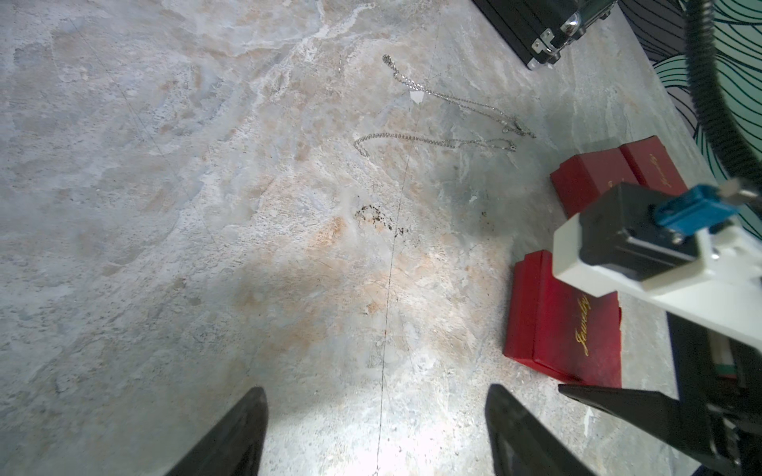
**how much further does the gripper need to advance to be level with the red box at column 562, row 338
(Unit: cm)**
8.5

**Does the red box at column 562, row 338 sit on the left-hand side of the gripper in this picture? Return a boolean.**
False

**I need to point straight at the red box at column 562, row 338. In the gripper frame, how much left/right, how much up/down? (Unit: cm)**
right: 13.8 and down: 6.1

